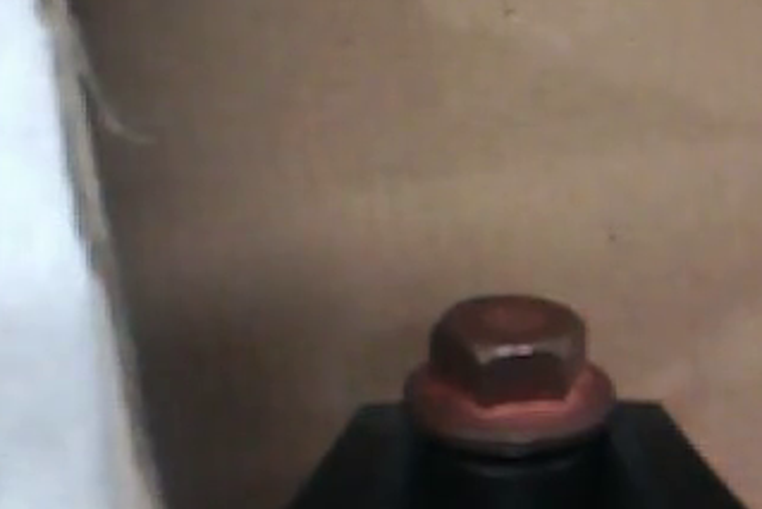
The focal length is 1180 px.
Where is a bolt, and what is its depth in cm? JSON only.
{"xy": [507, 383], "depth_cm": 10.3}
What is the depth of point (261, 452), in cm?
14.0
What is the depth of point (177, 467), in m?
0.137
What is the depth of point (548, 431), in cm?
10.2
